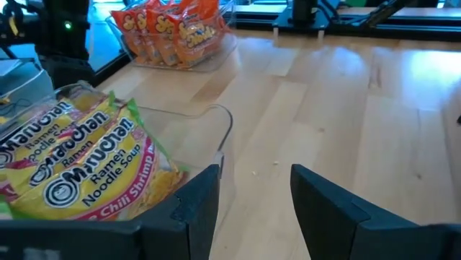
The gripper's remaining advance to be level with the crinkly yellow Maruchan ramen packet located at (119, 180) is 3.3 in.
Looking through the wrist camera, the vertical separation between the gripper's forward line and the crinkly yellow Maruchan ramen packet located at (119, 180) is 2.2 in down.
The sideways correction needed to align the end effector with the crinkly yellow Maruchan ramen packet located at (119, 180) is 4.4 in left.
